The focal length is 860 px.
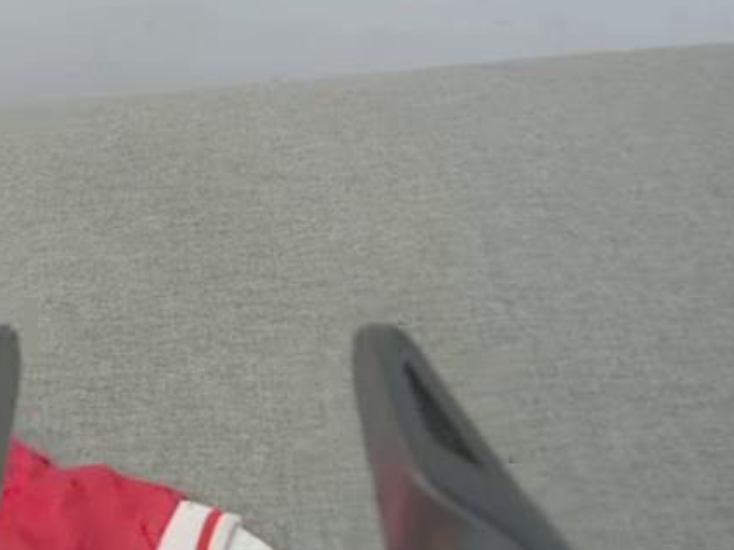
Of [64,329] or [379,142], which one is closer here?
[64,329]

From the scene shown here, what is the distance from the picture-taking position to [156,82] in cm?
61.6

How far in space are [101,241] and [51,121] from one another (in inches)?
5.04

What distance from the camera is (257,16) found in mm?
598

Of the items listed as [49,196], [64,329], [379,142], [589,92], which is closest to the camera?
[64,329]

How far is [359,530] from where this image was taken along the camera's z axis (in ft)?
0.759

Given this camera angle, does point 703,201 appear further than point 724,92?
No

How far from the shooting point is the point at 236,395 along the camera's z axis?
26.3 cm

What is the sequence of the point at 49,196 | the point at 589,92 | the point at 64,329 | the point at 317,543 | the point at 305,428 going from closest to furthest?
the point at 317,543 < the point at 305,428 < the point at 64,329 < the point at 49,196 < the point at 589,92

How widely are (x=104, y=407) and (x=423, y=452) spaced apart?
19.1 centimetres

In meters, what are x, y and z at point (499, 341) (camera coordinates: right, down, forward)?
(0.041, 0.021, 0.289)

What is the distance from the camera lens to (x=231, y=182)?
35.8 centimetres

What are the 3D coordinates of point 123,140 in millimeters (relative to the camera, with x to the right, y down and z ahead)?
(-116, -65, 393)

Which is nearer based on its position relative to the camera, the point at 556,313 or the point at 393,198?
the point at 556,313

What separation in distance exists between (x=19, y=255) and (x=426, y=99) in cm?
21.2

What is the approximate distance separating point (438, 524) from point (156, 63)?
57.8 centimetres

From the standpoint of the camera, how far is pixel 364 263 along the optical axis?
1.036 ft

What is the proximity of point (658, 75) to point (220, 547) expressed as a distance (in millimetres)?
335

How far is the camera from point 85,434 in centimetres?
24.8

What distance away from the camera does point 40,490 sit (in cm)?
21.8

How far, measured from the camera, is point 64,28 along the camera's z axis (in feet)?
1.907

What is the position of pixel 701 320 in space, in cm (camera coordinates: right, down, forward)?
(10.6, 1.5, 30.3)

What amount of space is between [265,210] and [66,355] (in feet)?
0.348
